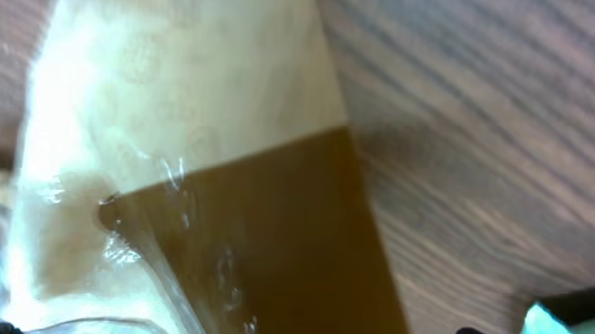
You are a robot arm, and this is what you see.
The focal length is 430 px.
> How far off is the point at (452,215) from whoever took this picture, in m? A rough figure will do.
Around 0.17 m.
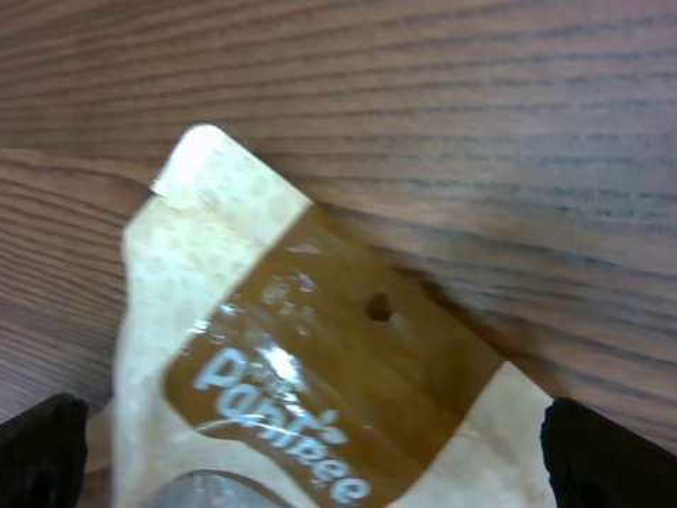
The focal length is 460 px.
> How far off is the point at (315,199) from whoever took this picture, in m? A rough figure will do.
Around 0.16 m.
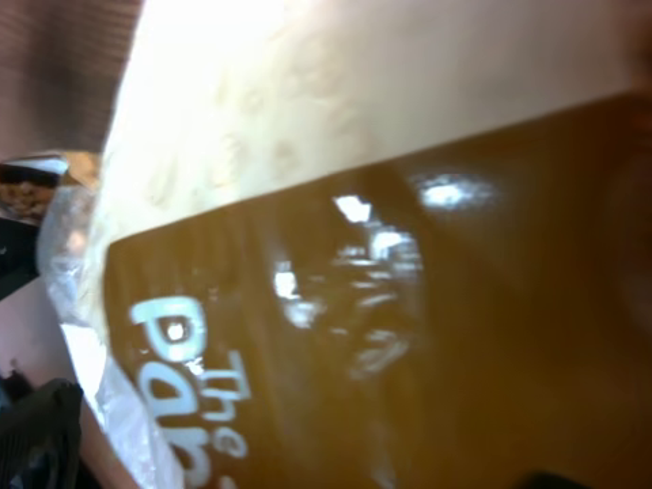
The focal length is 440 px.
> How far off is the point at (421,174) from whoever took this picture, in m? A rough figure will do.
Around 0.09 m.
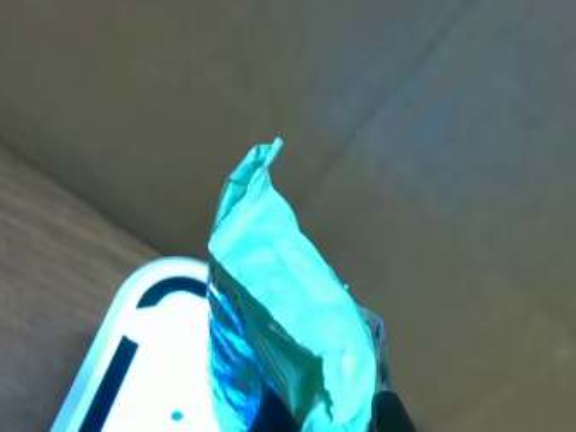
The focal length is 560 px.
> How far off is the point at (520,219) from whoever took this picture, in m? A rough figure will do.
Around 0.23 m.
